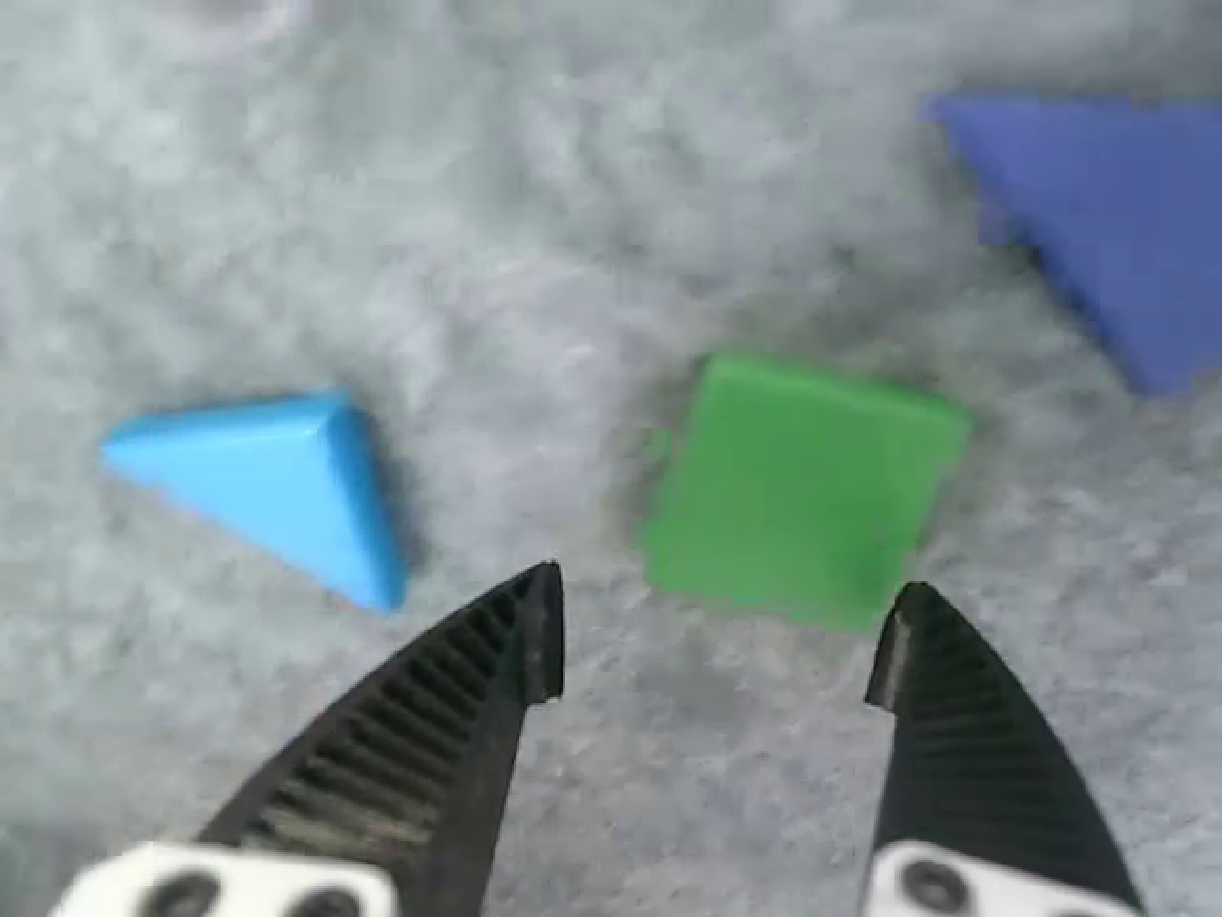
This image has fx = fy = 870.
1. Which way, right or left, should the view swing so the shot moves off the green square at (795,495) and onto the dark blue triangle at (1104,182)?
Right
2. Would a coin placed midway between the light blue triangle at (273,469) and the green square at (795,495) be on the left of the green square at (795,495) in the photo?
Yes
3. If the light blue triangle at (273,469) drifted to the left in the image and the dark blue triangle at (1104,182) didn't move, would the two get closer horizontally?
No
4. Scrolling through this picture from its upper end, which of the dark blue triangle at (1104,182) or the light blue triangle at (273,469) do you come across first?
The dark blue triangle
